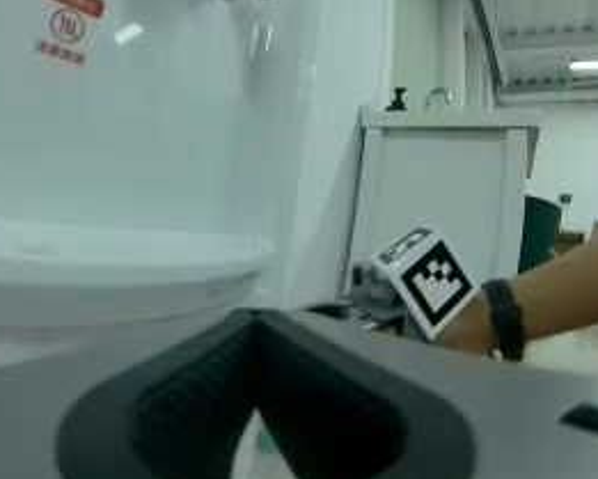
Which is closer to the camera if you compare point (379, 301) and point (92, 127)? point (92, 127)
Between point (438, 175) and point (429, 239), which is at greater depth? point (438, 175)
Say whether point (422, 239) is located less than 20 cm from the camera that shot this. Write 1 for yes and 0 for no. 0
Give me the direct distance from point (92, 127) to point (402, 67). around 188 cm
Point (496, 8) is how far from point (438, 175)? around 339 cm
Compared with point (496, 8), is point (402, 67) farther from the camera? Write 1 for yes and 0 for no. 0
